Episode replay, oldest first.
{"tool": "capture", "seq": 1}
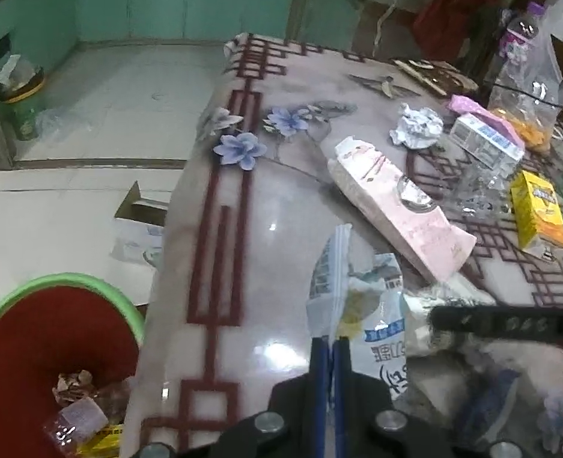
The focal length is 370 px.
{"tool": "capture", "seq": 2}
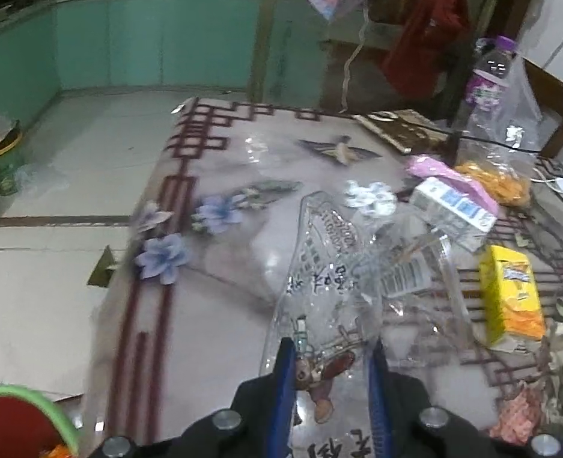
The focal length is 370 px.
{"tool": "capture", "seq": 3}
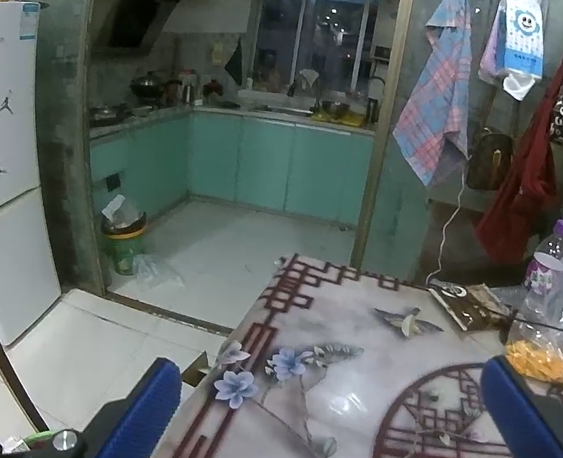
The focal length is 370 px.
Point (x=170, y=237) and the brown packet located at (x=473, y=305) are 2.076 meters apart.
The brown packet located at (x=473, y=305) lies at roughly 0.628 meters from the camera.
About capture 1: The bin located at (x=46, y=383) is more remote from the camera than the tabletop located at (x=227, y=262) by 0.098 meters.
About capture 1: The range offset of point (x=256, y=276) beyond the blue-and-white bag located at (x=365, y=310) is 0.164 meters.
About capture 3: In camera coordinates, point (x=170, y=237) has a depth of 2.386 meters.
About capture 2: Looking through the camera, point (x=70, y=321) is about 1.082 meters away.
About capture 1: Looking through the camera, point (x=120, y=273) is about 1.125 meters away.
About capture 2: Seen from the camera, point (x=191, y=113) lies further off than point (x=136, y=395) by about 0.338 meters.
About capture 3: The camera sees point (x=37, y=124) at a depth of 1.477 meters.
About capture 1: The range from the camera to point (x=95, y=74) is 1.972 meters.
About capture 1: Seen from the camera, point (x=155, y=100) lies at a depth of 1.823 meters.
